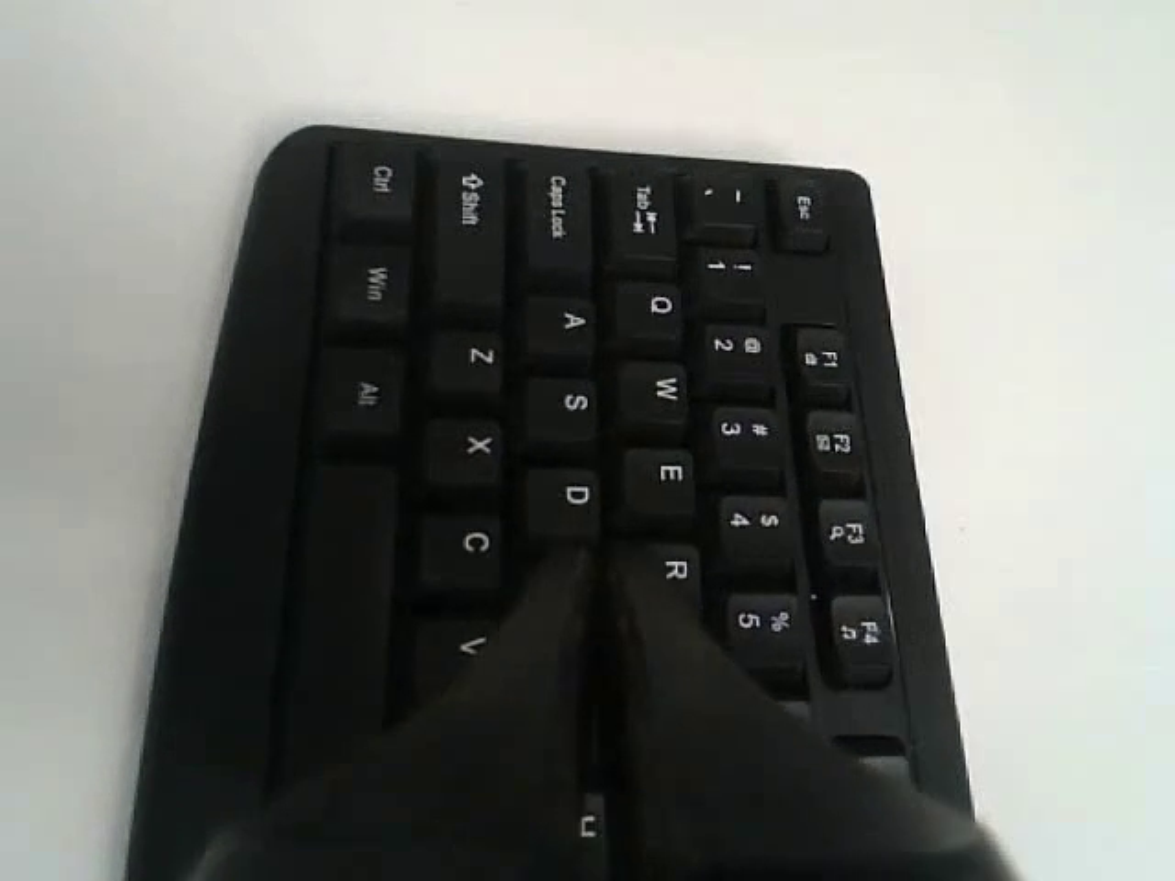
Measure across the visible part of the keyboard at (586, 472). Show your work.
Real size ≈ 14.3 cm
Edge pixels: (186, 508), (907, 444)
Size in the image = √((907 − 186)² + (508 − 444)²) = 724 px
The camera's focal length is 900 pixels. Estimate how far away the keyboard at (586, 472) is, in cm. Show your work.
Depth = focal length × real size ÷ size in the image = 900 × 14.3 ÷ 724 = 17.8 cm
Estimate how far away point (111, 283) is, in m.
0.188
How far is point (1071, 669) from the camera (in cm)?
20.1
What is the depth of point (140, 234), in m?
0.193
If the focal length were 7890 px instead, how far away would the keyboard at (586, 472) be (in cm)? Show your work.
Depth = focal length × real size ÷ size in the image = 7890 × 14.3 ÷ 724 = 155.8 cm
